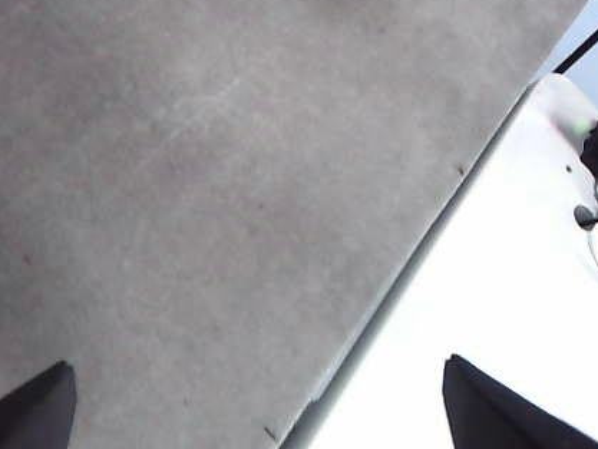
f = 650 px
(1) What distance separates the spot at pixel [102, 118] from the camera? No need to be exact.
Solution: About 32 cm.
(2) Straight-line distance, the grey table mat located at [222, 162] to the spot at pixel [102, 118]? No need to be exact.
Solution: About 7 cm.
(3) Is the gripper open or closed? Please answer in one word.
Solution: Open
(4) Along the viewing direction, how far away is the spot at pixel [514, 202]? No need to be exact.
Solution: About 45 cm.
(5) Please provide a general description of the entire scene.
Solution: The photo shows a mottled grey surface filling much of the view, with its straight edge running diagonally beside a bright white area. Two dark gripper fingers enter from the lower corners, and some dark items are partly visible at the right edge. No object is held between the fingers.
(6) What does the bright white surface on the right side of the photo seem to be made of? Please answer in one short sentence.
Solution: The material cannot be determined with certainty because the surface is overexposed.
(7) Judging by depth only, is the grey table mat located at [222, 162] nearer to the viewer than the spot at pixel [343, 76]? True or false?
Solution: True.
